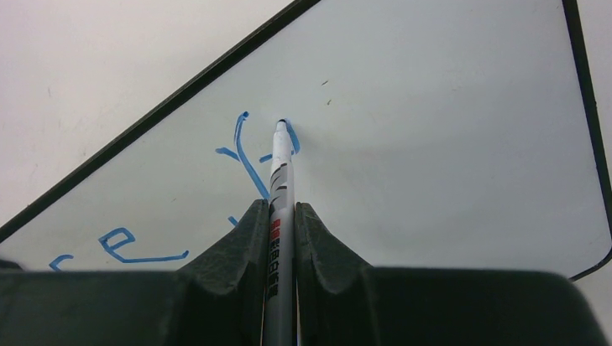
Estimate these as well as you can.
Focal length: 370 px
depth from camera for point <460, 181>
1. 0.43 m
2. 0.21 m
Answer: 2
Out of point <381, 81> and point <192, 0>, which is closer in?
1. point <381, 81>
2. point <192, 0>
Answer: 1
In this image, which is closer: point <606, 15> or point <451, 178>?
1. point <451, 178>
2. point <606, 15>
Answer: 1
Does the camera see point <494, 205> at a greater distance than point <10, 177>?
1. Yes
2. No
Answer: 2
